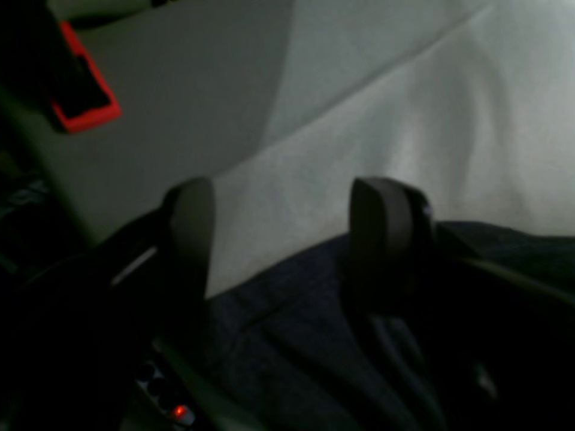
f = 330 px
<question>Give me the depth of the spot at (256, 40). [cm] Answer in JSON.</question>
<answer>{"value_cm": 21.6}</answer>
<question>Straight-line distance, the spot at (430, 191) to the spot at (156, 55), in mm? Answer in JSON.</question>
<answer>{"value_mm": 199}</answer>
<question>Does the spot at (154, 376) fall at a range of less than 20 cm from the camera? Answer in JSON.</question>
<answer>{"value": true}</answer>
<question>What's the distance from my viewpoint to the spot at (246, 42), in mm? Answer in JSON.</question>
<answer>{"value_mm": 213}</answer>
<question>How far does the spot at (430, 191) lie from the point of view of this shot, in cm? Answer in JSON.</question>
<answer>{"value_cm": 23.1}</answer>
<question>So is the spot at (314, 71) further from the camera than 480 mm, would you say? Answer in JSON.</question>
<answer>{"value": false}</answer>
